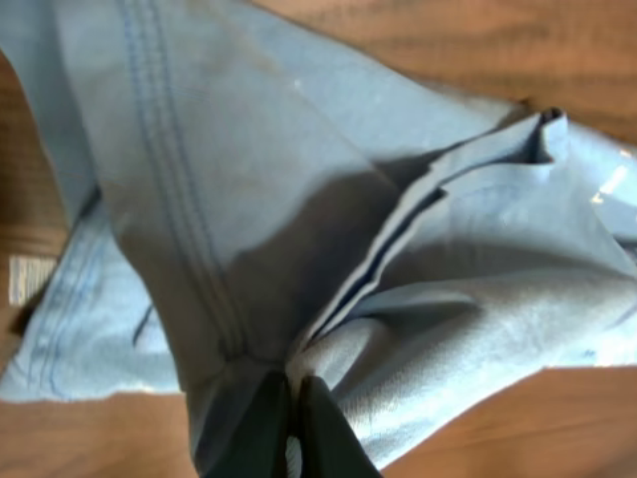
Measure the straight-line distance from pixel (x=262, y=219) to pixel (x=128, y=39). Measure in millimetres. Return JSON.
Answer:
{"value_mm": 74}
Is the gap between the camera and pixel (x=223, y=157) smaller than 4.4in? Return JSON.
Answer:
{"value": false}
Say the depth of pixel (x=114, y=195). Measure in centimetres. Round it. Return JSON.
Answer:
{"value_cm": 15}
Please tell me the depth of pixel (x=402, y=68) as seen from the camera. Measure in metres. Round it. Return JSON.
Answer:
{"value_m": 0.17}
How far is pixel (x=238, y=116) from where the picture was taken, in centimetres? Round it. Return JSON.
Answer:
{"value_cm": 15}
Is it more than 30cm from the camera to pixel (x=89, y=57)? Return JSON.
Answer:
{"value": false}
